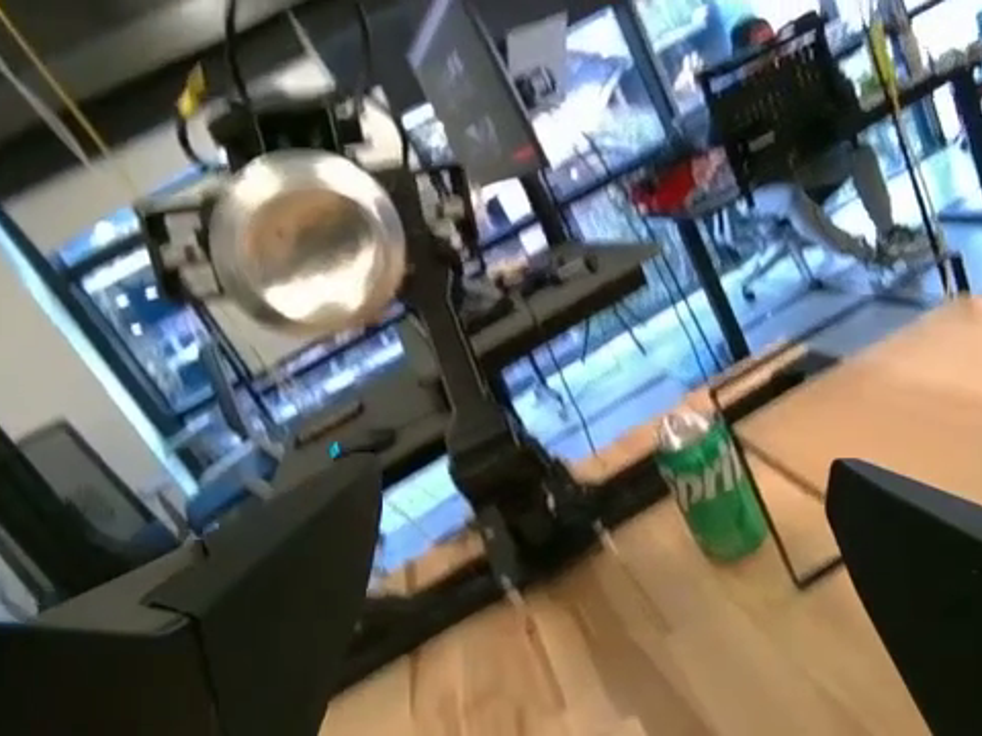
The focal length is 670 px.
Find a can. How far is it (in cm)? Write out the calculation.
Location: (698, 458)
Opposite edges: (677, 413), (743, 556)
Apparent span = √((743 − 677)² + (556 − 413)²) = 157 px
True span ≈ 13.4 cm
Depth = focal length × true span ÷ apparent span = 670 × 13.4 ÷ 157 = 57.2 cm
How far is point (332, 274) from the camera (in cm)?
23.2
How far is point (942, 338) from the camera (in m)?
0.431
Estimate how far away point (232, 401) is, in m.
2.867
